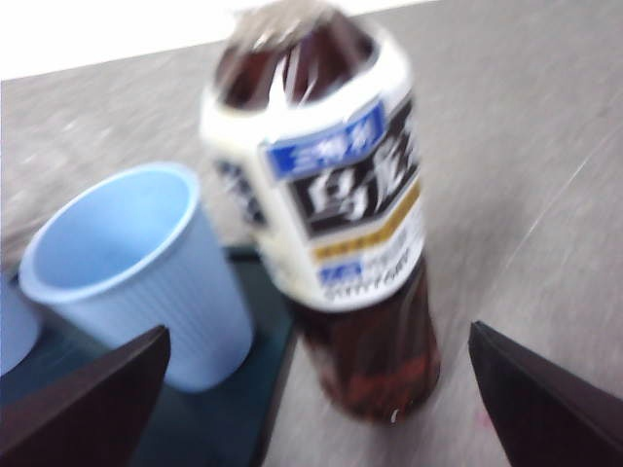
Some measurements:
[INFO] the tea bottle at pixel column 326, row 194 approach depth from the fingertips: 13 millimeters
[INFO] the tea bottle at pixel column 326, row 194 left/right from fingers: right: 1 millimeter
